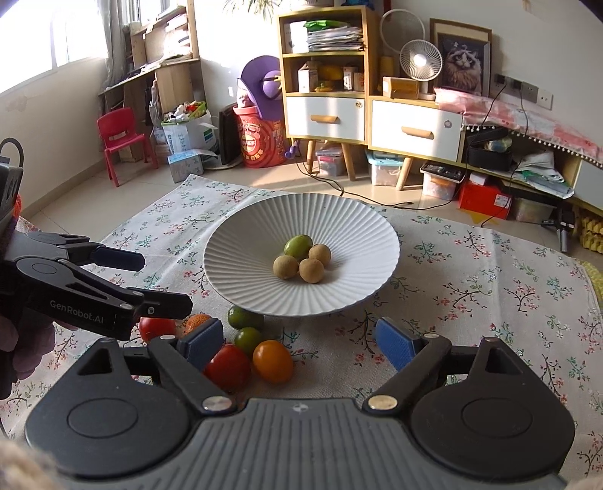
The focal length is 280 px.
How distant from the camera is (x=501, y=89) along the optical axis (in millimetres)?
795

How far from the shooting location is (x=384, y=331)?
0.123 metres

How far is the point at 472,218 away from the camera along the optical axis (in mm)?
944

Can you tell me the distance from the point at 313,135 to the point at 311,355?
110.2cm

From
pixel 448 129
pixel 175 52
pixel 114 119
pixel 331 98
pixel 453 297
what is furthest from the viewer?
pixel 114 119

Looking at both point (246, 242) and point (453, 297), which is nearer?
point (453, 297)

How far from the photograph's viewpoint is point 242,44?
4.028 ft

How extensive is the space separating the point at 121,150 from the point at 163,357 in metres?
2.493

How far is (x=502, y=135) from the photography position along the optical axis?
74.0cm

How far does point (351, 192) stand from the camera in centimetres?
113.7

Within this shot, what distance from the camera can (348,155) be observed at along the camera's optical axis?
1158 millimetres

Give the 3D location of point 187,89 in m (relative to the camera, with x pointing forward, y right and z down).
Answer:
(1.519, -0.741, -1.107)

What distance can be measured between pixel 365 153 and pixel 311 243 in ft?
3.326

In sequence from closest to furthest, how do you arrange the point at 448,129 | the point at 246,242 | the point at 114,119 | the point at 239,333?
the point at 239,333 → the point at 246,242 → the point at 448,129 → the point at 114,119

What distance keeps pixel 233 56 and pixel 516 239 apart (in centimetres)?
165.7

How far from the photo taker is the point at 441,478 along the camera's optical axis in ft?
0.110

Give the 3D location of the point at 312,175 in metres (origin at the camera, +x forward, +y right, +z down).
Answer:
(1.287, 0.062, -0.379)

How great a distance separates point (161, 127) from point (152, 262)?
5.115 ft

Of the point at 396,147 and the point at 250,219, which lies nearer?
the point at 250,219

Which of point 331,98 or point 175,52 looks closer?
point 331,98

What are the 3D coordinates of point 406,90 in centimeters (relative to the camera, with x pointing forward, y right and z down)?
(86.2, 40.2, -62.0)

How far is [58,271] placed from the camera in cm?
12.4

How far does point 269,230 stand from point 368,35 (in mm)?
941
